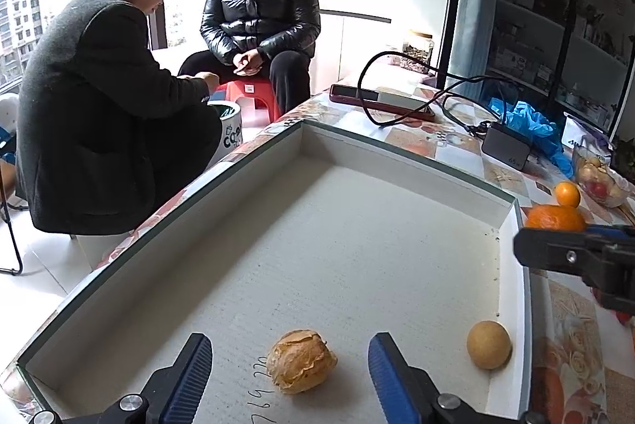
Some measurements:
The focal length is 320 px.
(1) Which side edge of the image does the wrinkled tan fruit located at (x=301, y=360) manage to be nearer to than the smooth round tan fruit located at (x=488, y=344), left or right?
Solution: left
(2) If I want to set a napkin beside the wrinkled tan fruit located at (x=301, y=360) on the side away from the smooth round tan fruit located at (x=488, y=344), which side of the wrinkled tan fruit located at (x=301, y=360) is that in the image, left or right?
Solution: left
